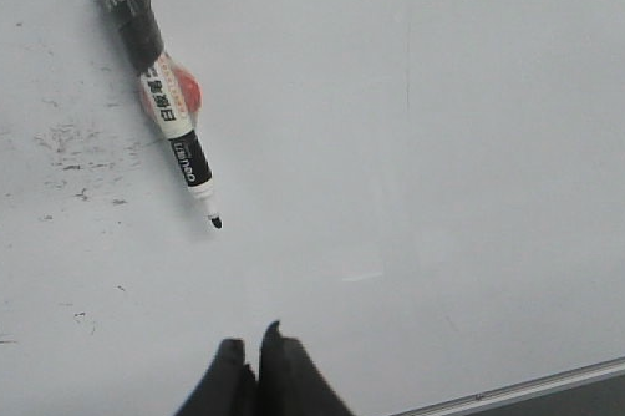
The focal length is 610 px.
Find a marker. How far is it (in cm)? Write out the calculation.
Pixel: (158, 90)
Endpoints: (147, 104), (182, 89)
Size in pixels = √((182 - 147)² + (104 - 89)²) = 38 px
True size ≈ 1.8 cm
Distance = focal length · true size / size in pixels = 610 · 1.8 / 38 = 28.9 cm
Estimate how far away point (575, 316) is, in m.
0.447
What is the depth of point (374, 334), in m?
0.421
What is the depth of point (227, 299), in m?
0.385
